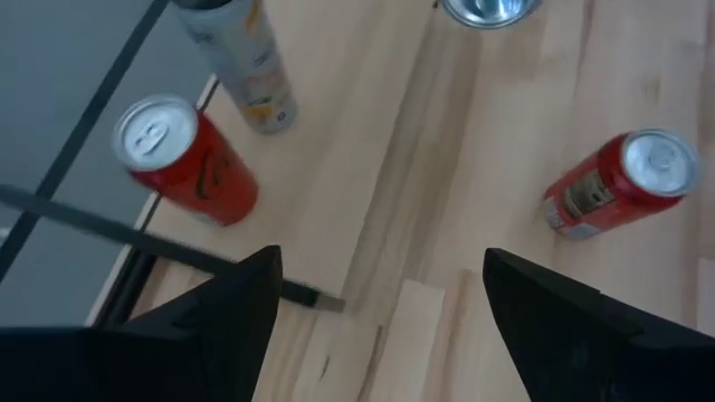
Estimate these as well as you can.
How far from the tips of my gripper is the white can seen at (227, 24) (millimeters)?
Approx. 205 millimeters
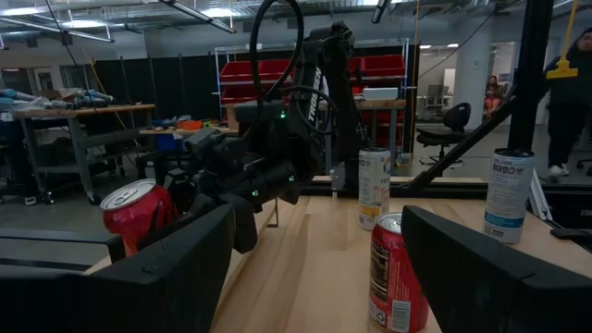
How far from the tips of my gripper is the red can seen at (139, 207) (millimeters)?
Approx. 238 millimeters
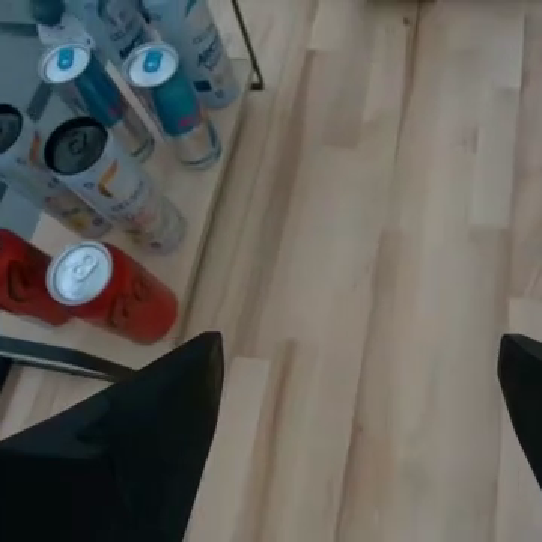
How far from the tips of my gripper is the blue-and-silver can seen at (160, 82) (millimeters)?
Approx. 396 millimeters
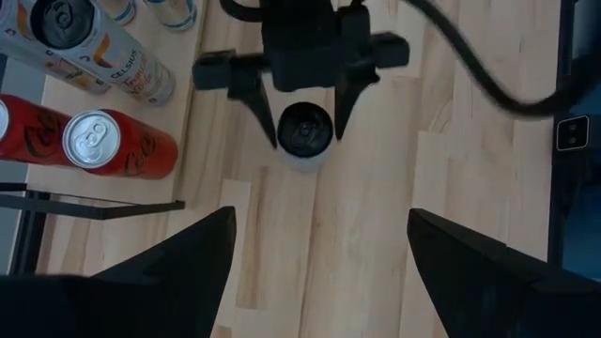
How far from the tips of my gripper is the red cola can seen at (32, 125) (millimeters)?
Approx. 336 millimeters
